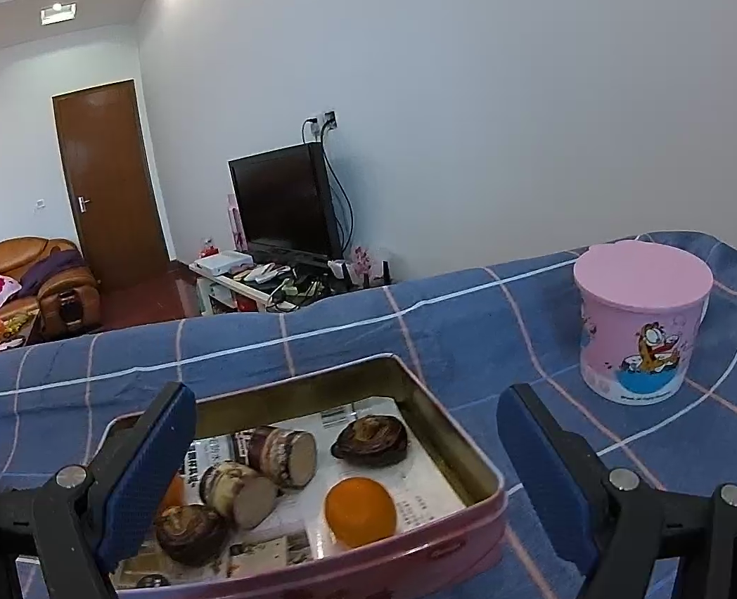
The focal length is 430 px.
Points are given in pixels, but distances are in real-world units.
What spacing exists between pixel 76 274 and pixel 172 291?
926mm

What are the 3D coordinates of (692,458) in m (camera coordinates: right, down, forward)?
(0.194, 0.098, 0.192)

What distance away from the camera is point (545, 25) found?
2.747ft

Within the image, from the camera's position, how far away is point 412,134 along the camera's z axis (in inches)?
51.69

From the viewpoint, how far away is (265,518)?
0.715ft

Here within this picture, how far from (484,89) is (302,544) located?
1.163 m

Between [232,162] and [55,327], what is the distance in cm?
196.1

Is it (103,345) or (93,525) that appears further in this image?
(103,345)

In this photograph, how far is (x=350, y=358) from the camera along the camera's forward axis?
0.323 metres

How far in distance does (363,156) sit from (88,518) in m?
1.566

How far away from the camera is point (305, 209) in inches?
65.10

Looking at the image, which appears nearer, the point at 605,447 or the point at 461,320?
the point at 605,447

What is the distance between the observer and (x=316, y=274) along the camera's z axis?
1660 mm

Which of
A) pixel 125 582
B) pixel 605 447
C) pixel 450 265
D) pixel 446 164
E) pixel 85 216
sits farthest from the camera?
pixel 85 216

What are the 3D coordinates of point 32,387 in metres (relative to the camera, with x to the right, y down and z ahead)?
(-0.305, 0.088, 0.302)

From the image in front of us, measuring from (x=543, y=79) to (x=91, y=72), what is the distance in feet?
14.301

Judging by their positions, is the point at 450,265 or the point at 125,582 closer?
the point at 125,582

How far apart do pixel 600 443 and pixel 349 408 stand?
171mm

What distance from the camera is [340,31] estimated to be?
4.523 ft

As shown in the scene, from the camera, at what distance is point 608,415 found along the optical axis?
0.817ft

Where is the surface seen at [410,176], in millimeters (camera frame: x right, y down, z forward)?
(141, -403, 1384)

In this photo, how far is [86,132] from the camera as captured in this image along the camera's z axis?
337.2 centimetres

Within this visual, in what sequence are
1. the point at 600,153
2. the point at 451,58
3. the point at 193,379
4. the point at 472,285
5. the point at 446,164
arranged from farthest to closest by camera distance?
1. the point at 446,164
2. the point at 451,58
3. the point at 600,153
4. the point at 472,285
5. the point at 193,379
